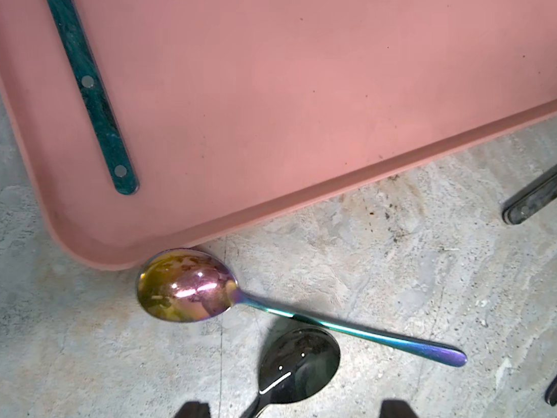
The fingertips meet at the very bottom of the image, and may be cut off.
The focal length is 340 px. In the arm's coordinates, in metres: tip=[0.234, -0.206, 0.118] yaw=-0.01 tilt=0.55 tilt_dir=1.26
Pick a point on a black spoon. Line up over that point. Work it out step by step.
Black spoon: at (300, 366)
Where the gripper would land: (263, 321)
Offset right in the image ≈ 0.019 m
Offset up in the image ≈ -0.020 m
Image right, in the arm's axes = (cos(yaw), sin(yaw)) = (cos(-0.01), sin(-0.01)) = (1.000, -0.010)
Image up, in the arm's axes = (-sin(yaw), cos(yaw)) = (0.010, 1.000)
Move = offset right × image right + offset up × image up = 0.019 × (1.000, -0.010) + (-0.020) × (0.010, 1.000) = (0.019, -0.020) m
Goal = tip + move = (0.234, -0.206) + (0.019, -0.020) = (0.253, -0.226) m
Distance to move = √(0.019² + (-0.020)²) = 0.028 m
Already lined up (within 0.02 m)? 0.028 ≥ 0.02, so no
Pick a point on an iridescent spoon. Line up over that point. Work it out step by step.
Iridescent spoon: at (187, 292)
Where the gripper would land: (263, 321)
Offset right in the image ≈ -0.040 m
Offset up in the image ≈ 0.021 m
Image right, in the arm's axes = (cos(yaw), sin(yaw)) = (cos(-0.01), sin(-0.01)) = (1.000, -0.010)
Image up, in the arm's axes = (-sin(yaw), cos(yaw)) = (0.010, 1.000)
Move = offset right × image right + offset up × image up = -0.040 × (1.000, -0.010) + 0.021 × (0.010, 1.000) = (-0.040, 0.021) m
Goal = tip + move = (0.234, -0.206) + (-0.040, 0.021) = (0.194, -0.185) m
Distance to move = √((-0.040)² + 0.021²) = 0.045 m
Already lined up (within 0.02 m)? 0.045 ≥ 0.02, so no
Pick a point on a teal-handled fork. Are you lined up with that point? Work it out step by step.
Teal-handled fork: at (83, 67)
Where the gripper would land: (263, 321)
Offset right in the image ≈ -0.097 m
Offset up in the image ≈ 0.133 m
Image right, in the arm's axes = (cos(yaw), sin(yaw)) = (cos(-0.01), sin(-0.01)) = (1.000, -0.010)
Image up, in the arm's axes = (-sin(yaw), cos(yaw)) = (0.010, 1.000)
Move = offset right × image right + offset up × image up = -0.097 × (1.000, -0.010) + 0.133 × (0.010, 1.000) = (-0.096, 0.134) m
Goal = tip + move = (0.234, -0.206) + (-0.096, 0.134) = (0.138, -0.072) m
Distance to move = √((-0.096)² + 0.134²) = 0.165 m
Lined up (within 0.02 m)? 0.165 ≥ 0.02, so no
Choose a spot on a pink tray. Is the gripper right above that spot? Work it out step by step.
Pink tray: at (313, 45)
Where the gripper would land: (263, 321)
Offset right in the image ≈ 0.031 m
Offset up in the image ≈ 0.159 m
Image right, in the arm's axes = (cos(yaw), sin(yaw)) = (cos(-0.01), sin(-0.01)) = (1.000, -0.010)
Image up, in the arm's axes = (-sin(yaw), cos(yaw)) = (0.010, 1.000)
Move = offset right × image right + offset up × image up = 0.031 × (1.000, -0.010) + 0.159 × (0.010, 1.000) = (0.033, 0.159) m
Goal = tip + move = (0.234, -0.206) + (0.033, 0.159) = (0.267, -0.047) m
Distance to move = √(0.033² + 0.159²) = 0.162 m
Lined up (within 0.02 m)? 0.162 ≥ 0.02, so no
